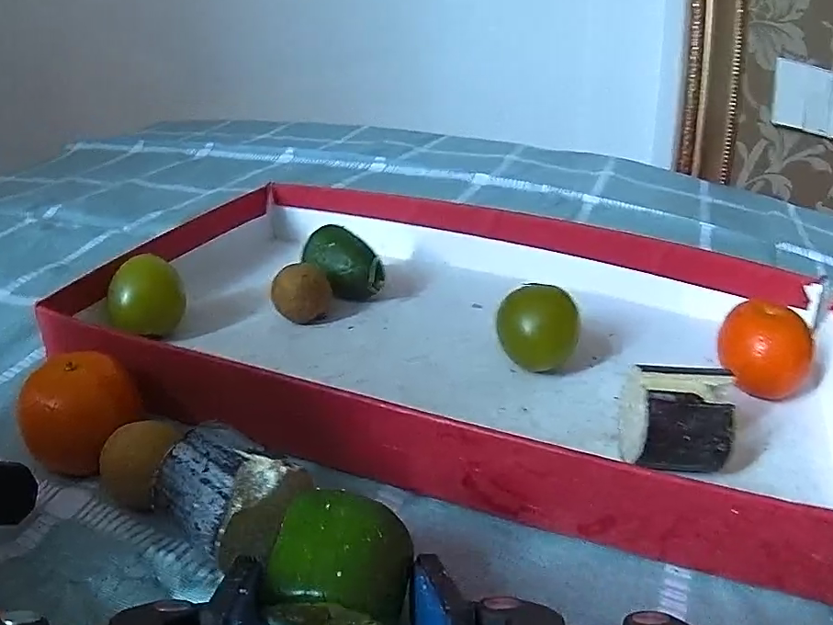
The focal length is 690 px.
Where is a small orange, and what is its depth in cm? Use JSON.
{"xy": [767, 346], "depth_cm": 23.4}
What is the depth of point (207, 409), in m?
0.233
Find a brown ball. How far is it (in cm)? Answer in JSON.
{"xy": [298, 292], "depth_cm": 29.1}
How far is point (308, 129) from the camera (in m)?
0.713
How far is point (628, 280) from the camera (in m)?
0.318
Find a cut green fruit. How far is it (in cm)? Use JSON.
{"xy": [349, 263], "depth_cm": 30.9}
